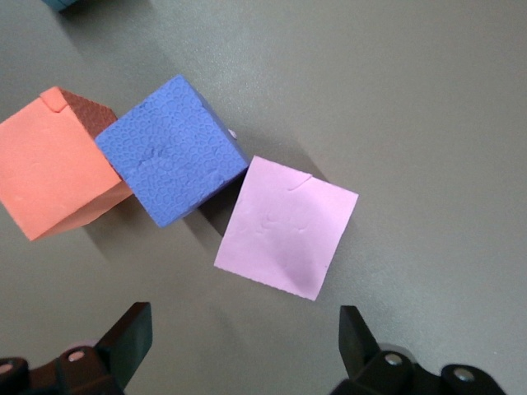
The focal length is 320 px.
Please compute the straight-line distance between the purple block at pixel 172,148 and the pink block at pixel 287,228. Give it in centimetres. 7.4
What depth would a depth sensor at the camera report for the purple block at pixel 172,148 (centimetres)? 16.6
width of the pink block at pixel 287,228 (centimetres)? 5.9
